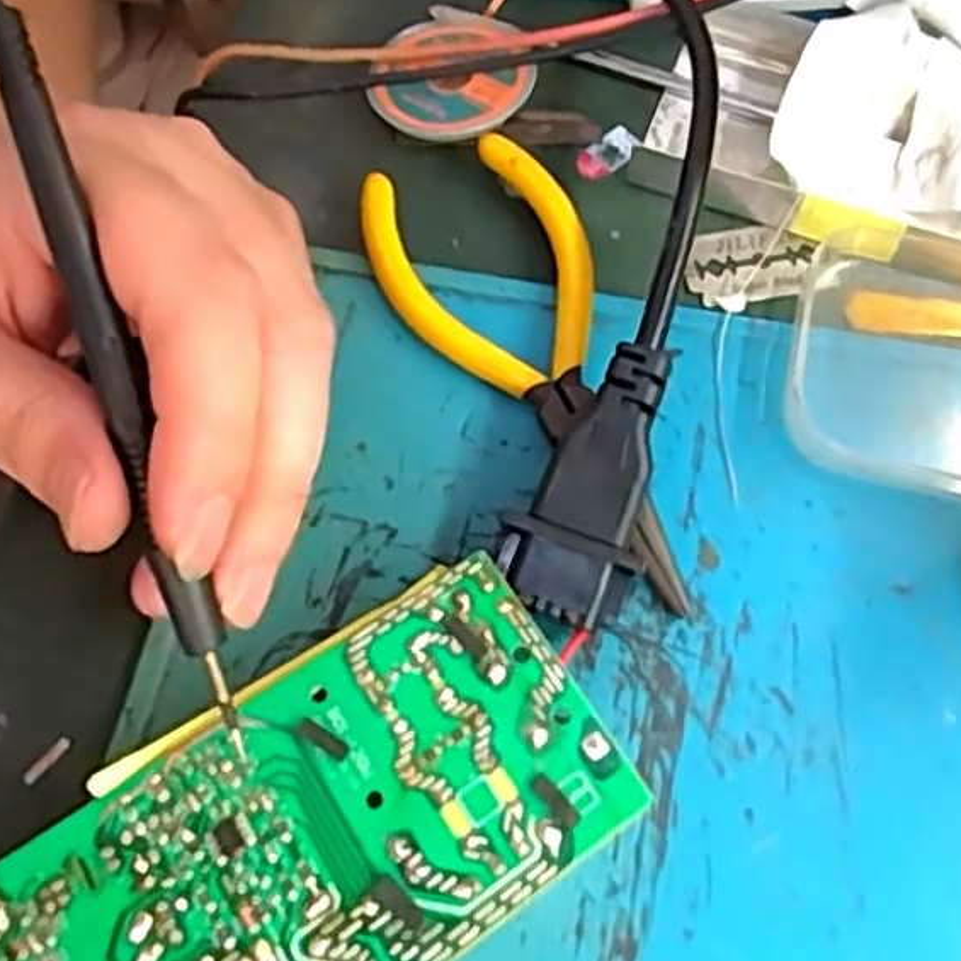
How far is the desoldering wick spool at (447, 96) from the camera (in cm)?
30.2
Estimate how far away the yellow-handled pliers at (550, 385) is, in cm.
25.8
